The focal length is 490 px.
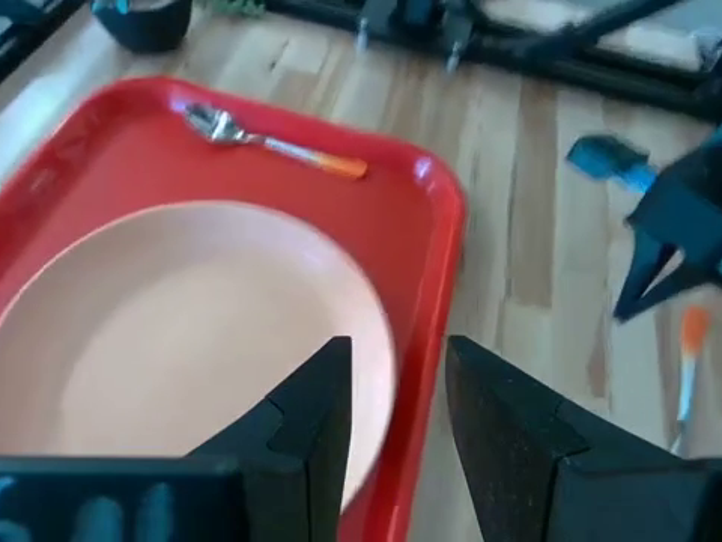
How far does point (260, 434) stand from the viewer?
63 millimetres

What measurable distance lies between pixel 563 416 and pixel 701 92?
0.640 m

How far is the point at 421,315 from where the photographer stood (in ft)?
1.228

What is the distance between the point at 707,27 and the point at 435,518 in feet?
2.413

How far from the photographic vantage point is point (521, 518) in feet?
0.225

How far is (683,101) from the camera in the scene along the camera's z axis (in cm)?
55.2

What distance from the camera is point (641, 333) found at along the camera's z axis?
396 mm

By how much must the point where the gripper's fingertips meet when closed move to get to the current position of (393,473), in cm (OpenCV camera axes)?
(1.1, 10.7, 19.5)

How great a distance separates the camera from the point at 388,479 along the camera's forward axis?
0.306 metres

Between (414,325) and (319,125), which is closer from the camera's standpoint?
(414,325)

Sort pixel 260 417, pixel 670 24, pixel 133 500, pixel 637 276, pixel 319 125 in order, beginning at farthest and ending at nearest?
pixel 670 24 > pixel 319 125 > pixel 637 276 > pixel 260 417 > pixel 133 500

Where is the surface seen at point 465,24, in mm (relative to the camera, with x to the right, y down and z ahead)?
(119, -279, 552)

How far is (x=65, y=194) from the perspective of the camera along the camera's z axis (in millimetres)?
405

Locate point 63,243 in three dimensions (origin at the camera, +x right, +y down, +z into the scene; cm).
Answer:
(-23.4, -2.2, 38.0)

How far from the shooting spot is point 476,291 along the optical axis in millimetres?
401

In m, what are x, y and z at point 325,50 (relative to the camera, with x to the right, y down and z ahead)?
(-0.040, -0.249, 0.551)

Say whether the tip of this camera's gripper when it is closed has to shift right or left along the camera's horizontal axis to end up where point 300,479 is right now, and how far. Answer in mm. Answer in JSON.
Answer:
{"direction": "left", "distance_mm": 17}

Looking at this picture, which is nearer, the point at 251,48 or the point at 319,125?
the point at 319,125

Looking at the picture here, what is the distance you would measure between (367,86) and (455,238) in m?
0.224

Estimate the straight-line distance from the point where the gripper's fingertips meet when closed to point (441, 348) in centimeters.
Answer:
24.6

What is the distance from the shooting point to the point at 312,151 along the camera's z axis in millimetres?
461

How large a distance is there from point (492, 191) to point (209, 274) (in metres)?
0.268

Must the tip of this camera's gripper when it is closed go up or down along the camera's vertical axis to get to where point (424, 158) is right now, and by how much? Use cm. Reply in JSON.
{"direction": "up", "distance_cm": 12.3}

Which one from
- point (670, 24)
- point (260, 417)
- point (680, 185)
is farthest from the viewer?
point (670, 24)

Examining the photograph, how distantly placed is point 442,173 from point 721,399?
28.5cm

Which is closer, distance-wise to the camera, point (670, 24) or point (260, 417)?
point (260, 417)

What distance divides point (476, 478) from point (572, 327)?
13.41 inches
